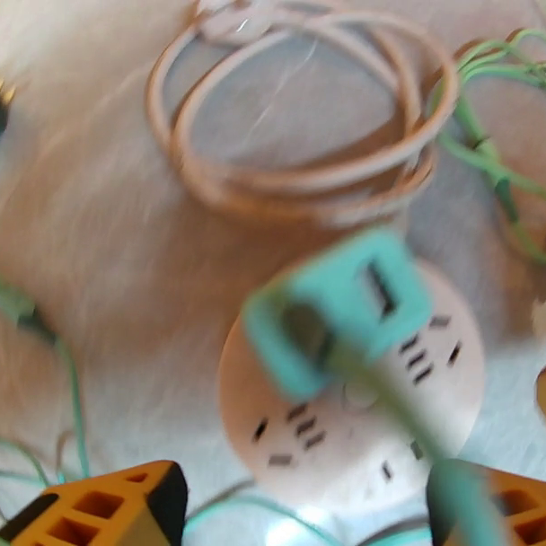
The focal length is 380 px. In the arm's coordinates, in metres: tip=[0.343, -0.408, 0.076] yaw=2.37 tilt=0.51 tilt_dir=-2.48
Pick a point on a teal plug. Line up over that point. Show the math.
Teal plug: pixel (365, 286)
Going straight down, the gripper lands at: (298, 431)
Error right in the picture: about 0.011 m
Error up in the picture: about 0.048 m
Picture right, in the arm's axes = (cos(yaw), sin(yaw)) = (cos(2.37), sin(2.37)) = (-0.717, 0.697)
Picture up, in the arm's axes = (-sin(yaw), cos(yaw)) = (-0.697, -0.717)
Move = error right * picture right + error up * picture up = 0.011 * (-0.717, 0.697) + 0.048 * (-0.697, -0.717) = (-0.041, -0.027) m
Goal = tip + move = (0.343, -0.408) + (-0.041, -0.027) = (0.302, -0.435) m
Length of the move = sqrt((-0.041)^2 + (-0.027)^2) = 0.049 m
Lined up to begin with (within 0.02 m)? 0.049 >= 0.02, so no
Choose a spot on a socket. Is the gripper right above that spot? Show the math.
Socket: pixel (330, 452)
Going straight down, the gripper lands at: (298, 431)
Error right in the picture: about 0.012 m
Error up in the picture: about -0.008 m
Picture right, in the arm's axes = (cos(yaw), sin(yaw)) = (cos(2.37), sin(2.37)) = (-0.717, 0.697)
Picture up, in the arm's axes = (-sin(yaw), cos(yaw)) = (-0.697, -0.717)
Move = error right * picture right + error up * picture up = 0.012 * (-0.717, 0.697) + (-0.008) * (-0.697, -0.717) = (-0.003, 0.014) m
Goal = tip + move = (0.343, -0.408) + (-0.003, 0.014) = (0.340, -0.394) m
Length of the move = sqrt((-0.003)^2 + 0.014^2) = 0.014 m
Lined up (within 0.02 m)? 0.014 < 0.02, so yes
